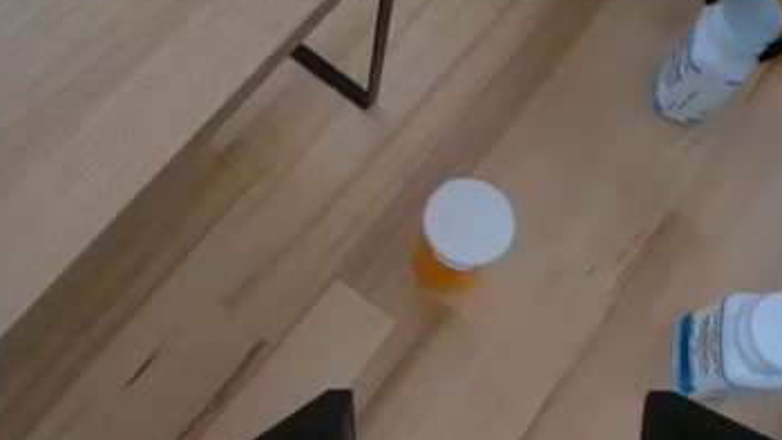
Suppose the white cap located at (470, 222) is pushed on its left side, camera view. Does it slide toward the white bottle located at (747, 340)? Yes.
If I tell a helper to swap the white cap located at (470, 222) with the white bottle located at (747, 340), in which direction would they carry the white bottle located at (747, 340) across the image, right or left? Left.
